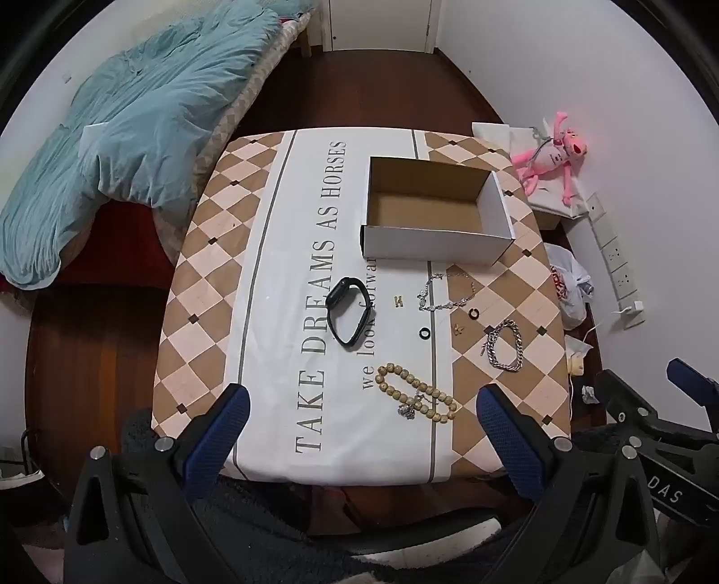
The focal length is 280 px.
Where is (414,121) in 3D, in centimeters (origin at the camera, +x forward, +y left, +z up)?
(112.7, -25.6, 91.6)

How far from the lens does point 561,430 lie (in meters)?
0.268

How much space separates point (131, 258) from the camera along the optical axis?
0.476 m

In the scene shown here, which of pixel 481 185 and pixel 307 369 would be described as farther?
pixel 481 185

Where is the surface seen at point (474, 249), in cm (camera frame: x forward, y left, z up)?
(31.0, -13.5, 6.8)

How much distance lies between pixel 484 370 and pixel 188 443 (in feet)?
1.014

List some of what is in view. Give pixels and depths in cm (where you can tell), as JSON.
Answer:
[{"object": "open cardboard box", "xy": [432, 211], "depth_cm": 37.2}, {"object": "black watch", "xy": [348, 310], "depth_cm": 32.3}, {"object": "thin silver chain", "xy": [443, 292]}, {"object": "counter", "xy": [279, 252], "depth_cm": 34.9}]

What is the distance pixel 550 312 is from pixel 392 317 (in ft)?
0.747

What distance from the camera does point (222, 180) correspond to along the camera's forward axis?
1.312ft

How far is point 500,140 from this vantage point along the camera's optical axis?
2.607ft

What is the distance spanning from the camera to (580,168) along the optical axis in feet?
2.070

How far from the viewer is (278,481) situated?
26.2cm

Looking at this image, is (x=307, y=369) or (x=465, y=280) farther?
(x=465, y=280)

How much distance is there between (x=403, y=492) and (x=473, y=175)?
0.730 metres

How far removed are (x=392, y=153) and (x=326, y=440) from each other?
440 millimetres

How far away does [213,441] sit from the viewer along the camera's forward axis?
0.240 feet

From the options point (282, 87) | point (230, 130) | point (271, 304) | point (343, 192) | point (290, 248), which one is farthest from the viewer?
point (282, 87)

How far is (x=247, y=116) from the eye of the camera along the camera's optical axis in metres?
1.152
